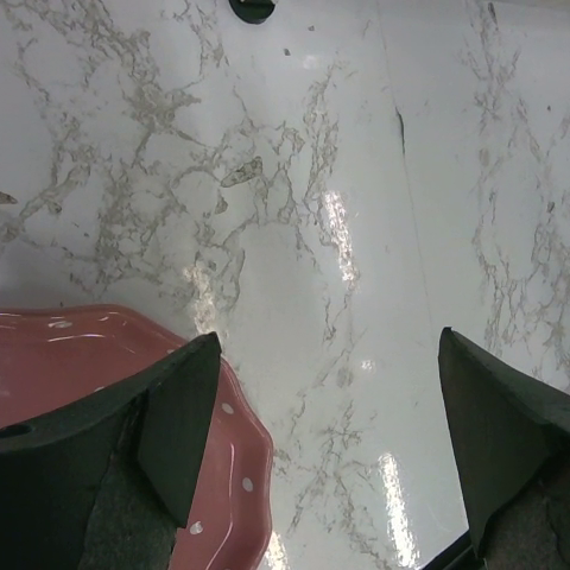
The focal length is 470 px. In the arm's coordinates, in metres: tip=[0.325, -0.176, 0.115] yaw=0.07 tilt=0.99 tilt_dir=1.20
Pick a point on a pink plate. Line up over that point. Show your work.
Pink plate: pixel (18, 365)
Going straight down, the gripper lands at: (216, 320)
Offset right in the picture ≈ -0.085 m
Offset up in the picture ≈ -0.012 m
Picture right, in the arm's axes = (cos(yaw), sin(yaw)) = (cos(0.07), sin(0.07)) = (0.998, 0.070)
Picture up, in the arm's axes = (-sin(yaw), cos(yaw)) = (-0.070, 0.998)
Move = offset right × picture right + offset up × picture up = -0.085 × (0.998, 0.070) + (-0.012) × (-0.070, 0.998) = (-0.084, -0.018) m
Goal = tip + move = (0.325, -0.176) + (-0.084, -0.018) = (0.241, -0.194) m
Length of the move = √((-0.084)² + (-0.018)²) = 0.086 m
Already lined up (within 0.02 m)? 0.086 ≥ 0.02, so no
